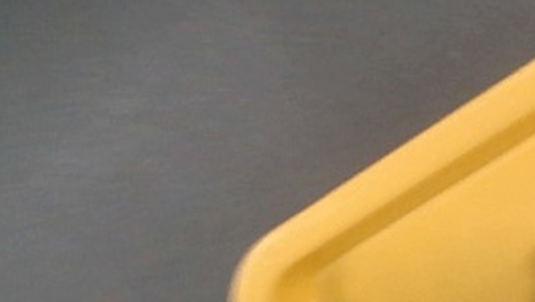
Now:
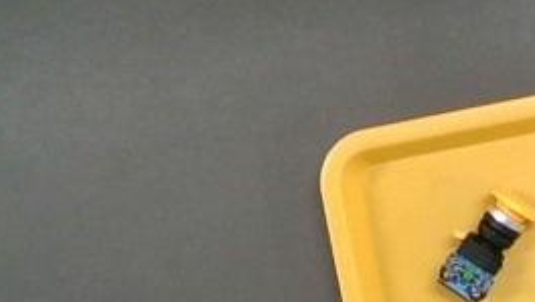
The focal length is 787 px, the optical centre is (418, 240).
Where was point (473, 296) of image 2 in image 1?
out of view
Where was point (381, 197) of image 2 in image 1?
out of view
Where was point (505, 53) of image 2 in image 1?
out of view
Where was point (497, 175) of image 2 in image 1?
out of view
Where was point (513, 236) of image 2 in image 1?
out of view
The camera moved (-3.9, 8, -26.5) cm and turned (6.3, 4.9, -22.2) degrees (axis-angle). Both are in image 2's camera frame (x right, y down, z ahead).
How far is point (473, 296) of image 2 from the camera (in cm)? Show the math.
Match in image 1: out of view, so can't triangulate
Estimated depth ≈ 55.1 cm
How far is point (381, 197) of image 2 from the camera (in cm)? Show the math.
Match in image 1: out of view, so can't triangulate
Estimated depth ≈ 58.1 cm
